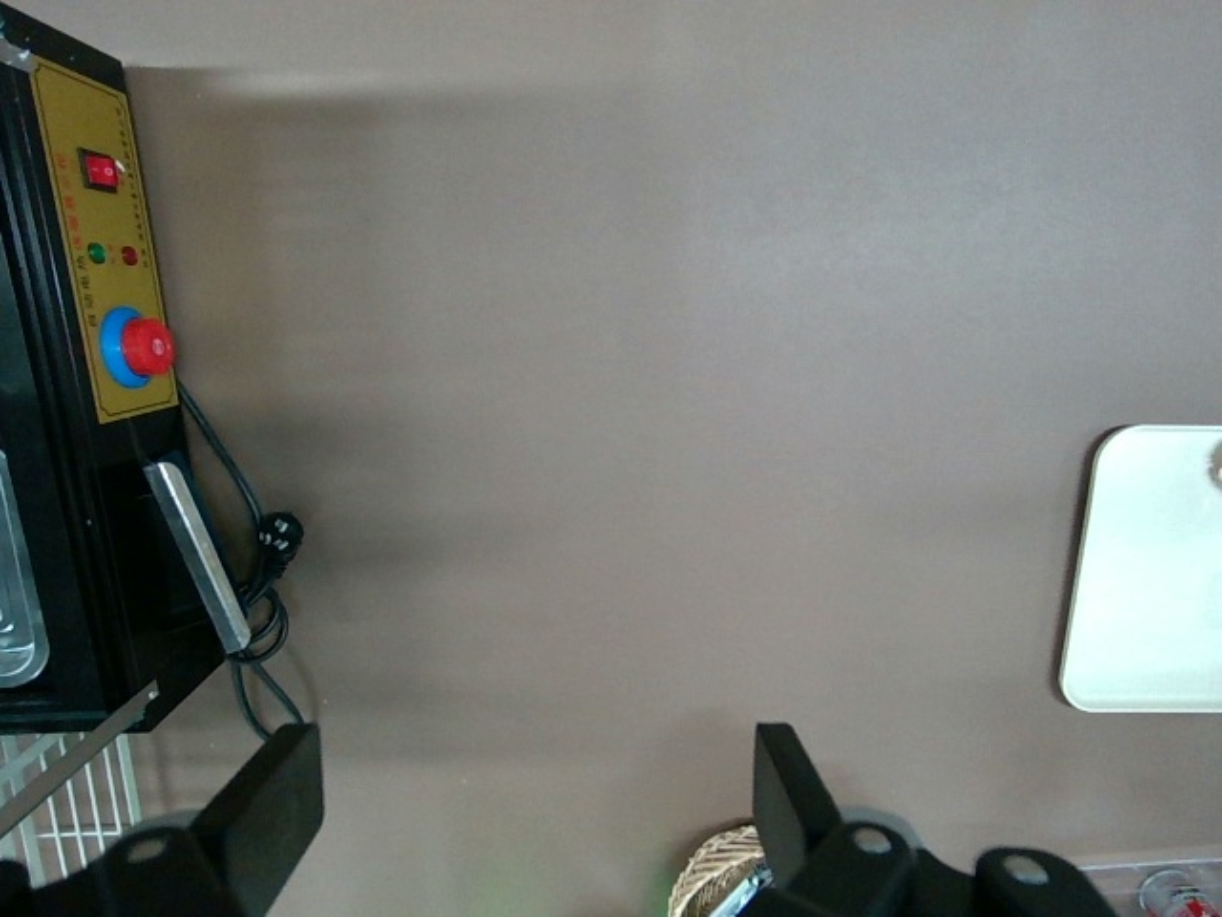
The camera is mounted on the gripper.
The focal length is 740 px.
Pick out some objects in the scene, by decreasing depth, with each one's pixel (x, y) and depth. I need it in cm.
- white wire rack: [98, 803]; 66.5 cm
- wicker basket: [728, 858]; 66.1 cm
- white tray: [1144, 631]; 64.5 cm
- black control box: [100, 602]; 47.9 cm

